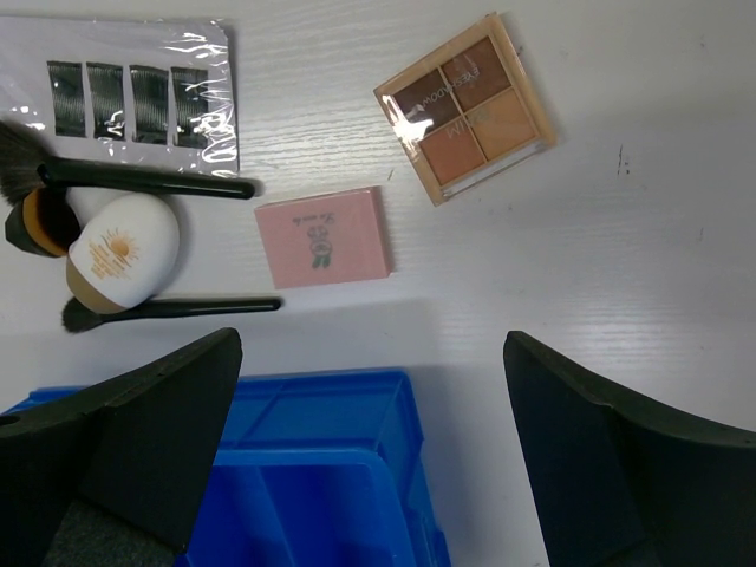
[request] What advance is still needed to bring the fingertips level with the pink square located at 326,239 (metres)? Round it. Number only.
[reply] 0.11
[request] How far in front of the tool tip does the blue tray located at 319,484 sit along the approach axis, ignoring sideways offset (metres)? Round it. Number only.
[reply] 0.02
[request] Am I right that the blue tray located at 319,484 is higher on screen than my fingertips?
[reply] no
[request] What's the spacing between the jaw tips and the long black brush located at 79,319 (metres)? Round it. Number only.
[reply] 0.29
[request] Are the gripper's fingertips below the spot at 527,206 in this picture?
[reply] yes
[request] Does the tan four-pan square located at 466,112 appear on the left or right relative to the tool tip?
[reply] right
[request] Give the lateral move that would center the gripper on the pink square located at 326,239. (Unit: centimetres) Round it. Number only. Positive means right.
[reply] -3
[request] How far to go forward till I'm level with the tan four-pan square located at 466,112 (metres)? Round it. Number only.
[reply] 0.13
